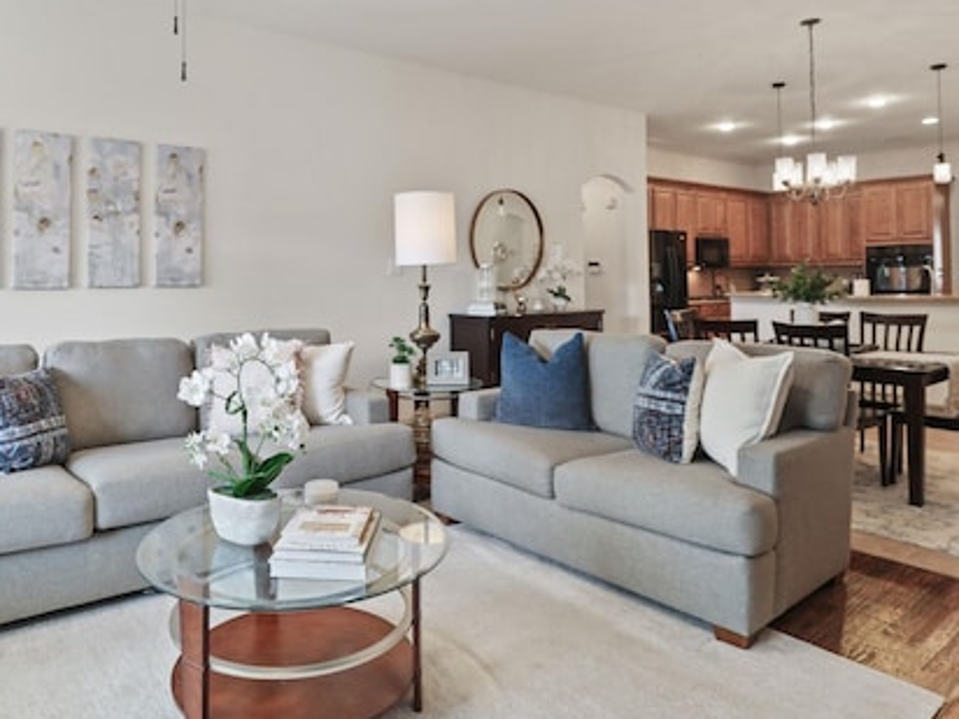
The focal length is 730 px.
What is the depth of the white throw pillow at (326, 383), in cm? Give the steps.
Edge pixels: (326, 343), (326, 425)
Actual span ≈ 39.1 cm
Apparent span = 425 − 343 = 82 px
Distance = focal length × actual span ÷ apparent span = 730 × 39.1 ÷ 82 = 348.1 cm
